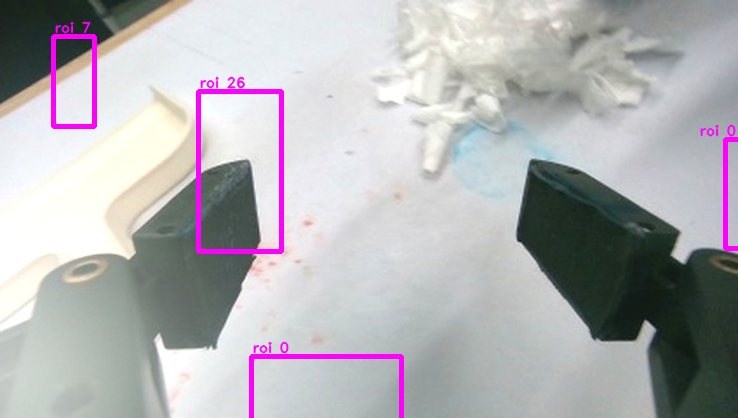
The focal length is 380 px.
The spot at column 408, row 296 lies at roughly fifteen centimetres from the camera.
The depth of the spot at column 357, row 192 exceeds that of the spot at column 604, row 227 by thirteen centimetres.
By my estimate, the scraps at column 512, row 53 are twenty-three centimetres from the camera.
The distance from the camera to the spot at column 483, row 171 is eighteen centimetres.
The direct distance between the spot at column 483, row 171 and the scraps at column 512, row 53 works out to nine centimetres.
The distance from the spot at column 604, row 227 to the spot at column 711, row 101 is seventeen centimetres.
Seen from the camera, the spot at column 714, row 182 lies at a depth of fifteen centimetres.
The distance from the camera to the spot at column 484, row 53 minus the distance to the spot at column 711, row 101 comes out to six centimetres.
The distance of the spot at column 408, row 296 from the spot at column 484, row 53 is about sixteen centimetres.
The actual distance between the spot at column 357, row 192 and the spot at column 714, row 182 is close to fifteen centimetres.
